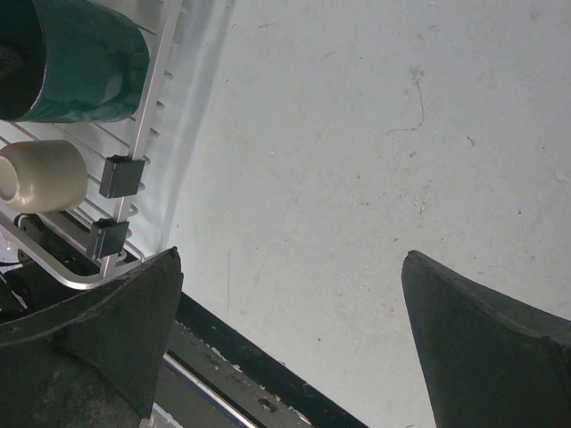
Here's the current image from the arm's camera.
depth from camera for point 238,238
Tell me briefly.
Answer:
It's roughly 34.6 cm from the lens.
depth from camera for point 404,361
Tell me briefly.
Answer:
It's roughly 29.6 cm from the lens.
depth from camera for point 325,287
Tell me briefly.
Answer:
It's roughly 31.6 cm from the lens.
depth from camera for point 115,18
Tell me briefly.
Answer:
It's roughly 27.9 cm from the lens.
